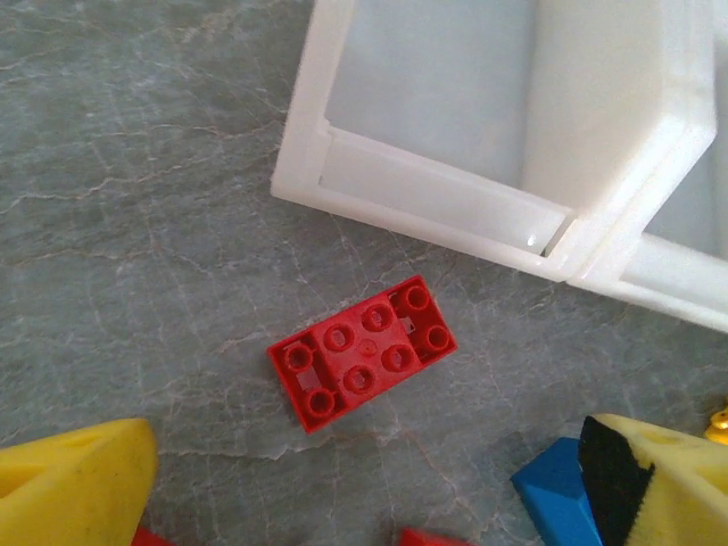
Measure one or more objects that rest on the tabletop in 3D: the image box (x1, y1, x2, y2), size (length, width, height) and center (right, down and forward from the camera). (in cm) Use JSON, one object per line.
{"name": "red plastic object", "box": [267, 276, 457, 433], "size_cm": [6.2, 3.2, 2.3], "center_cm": [-0.1, 2.9, 16.5]}

